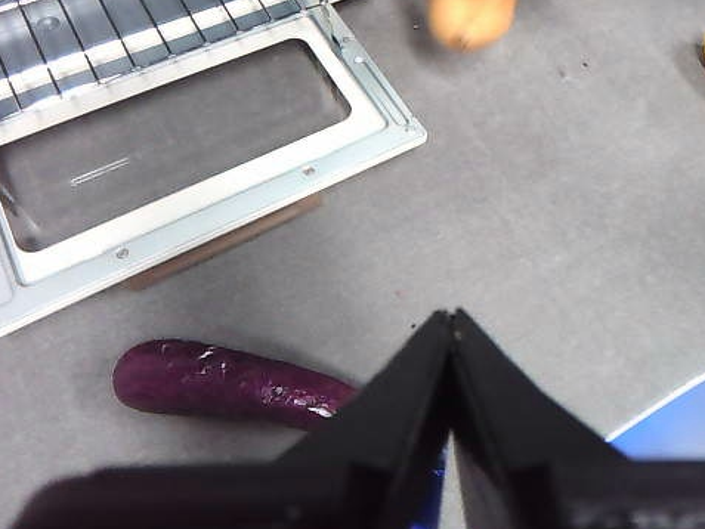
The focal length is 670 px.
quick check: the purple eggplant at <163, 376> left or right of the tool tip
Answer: Left.
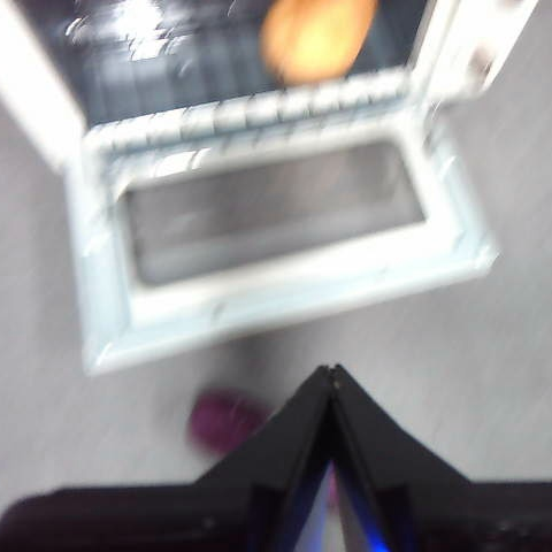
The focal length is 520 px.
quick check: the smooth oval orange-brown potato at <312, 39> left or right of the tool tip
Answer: Left.
